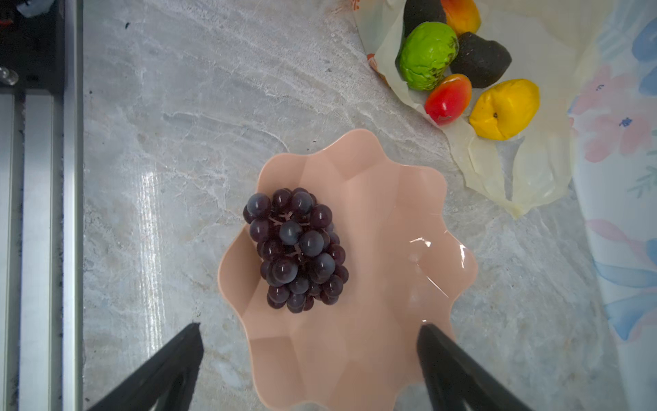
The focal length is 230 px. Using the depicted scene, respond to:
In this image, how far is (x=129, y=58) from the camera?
254mm

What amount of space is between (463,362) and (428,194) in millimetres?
214

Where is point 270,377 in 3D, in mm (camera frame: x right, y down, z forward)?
(-40, 146, 209)

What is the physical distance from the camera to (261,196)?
0.594ft

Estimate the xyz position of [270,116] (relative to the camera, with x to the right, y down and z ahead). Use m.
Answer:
(-0.055, -0.102, 0.284)

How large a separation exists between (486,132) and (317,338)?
0.357 meters

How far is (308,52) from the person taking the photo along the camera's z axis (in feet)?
1.021

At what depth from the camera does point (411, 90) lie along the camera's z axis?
0.335 metres

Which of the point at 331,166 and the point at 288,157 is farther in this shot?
the point at 331,166

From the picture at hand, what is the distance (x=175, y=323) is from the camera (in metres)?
0.230

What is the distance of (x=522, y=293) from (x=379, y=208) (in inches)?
10.48

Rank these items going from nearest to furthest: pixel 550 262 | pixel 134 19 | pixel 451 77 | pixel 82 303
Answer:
pixel 82 303 → pixel 134 19 → pixel 451 77 → pixel 550 262

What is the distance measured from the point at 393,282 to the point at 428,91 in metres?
0.262

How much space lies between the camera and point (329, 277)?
19.0cm

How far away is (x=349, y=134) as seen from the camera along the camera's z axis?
0.770 feet

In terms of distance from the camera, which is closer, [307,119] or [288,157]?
[288,157]

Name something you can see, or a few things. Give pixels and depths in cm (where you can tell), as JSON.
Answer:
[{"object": "yellow lemon", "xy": [504, 109], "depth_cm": 31.3}, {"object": "black avocado", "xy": [480, 62], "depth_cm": 32.8}, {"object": "red-orange mango", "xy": [448, 98], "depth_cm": 30.2}, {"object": "pink bowl", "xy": [374, 356]}, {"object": "bumpy green ball", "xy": [427, 55], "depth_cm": 28.8}]

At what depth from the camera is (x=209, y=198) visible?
254 millimetres
